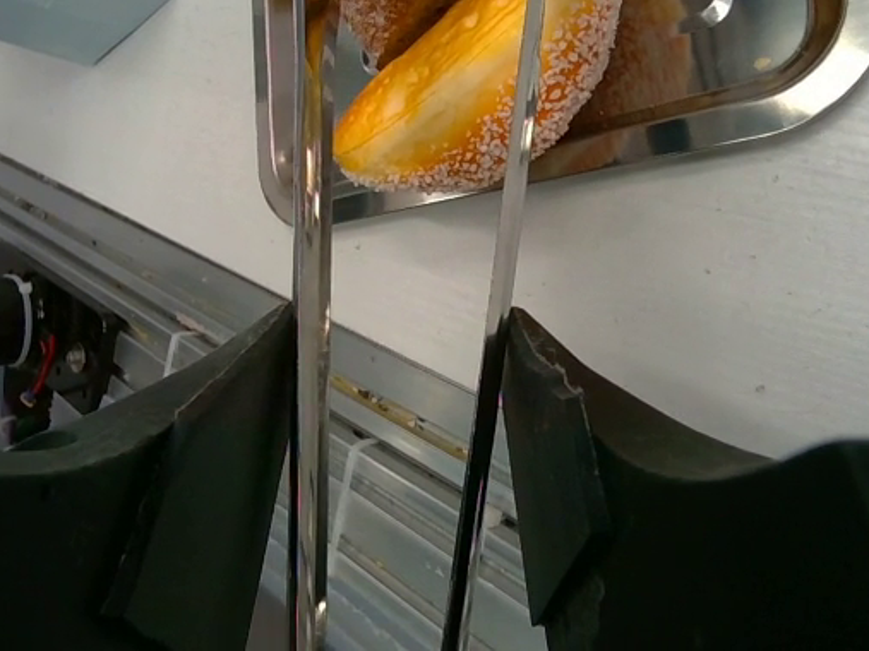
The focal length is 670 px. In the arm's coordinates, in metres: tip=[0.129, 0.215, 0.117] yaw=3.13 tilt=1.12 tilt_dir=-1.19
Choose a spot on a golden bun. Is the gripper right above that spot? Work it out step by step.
Golden bun: pixel (425, 127)
Where the gripper would land: (601, 322)
Offset right in the image ≈ -0.029 m
Offset up in the image ≈ 0.060 m
Image right, in the arm's axes = (cos(yaw), sin(yaw)) = (cos(3.13), sin(3.13)) = (-1.000, 0.012)
Image up, in the arm's axes = (-sin(yaw), cos(yaw)) = (-0.012, -1.000)
Move = offset right × image right + offset up × image up = -0.029 × (-1.000, 0.012) + 0.060 × (-0.012, -1.000) = (0.028, -0.060) m
Goal = tip + move = (0.129, 0.215) + (0.028, -0.060) = (0.157, 0.155) m
Distance to move = √(0.028² + (-0.060)²) = 0.066 m
Lined up (within 0.02 m)? 0.066 ≥ 0.02, so no
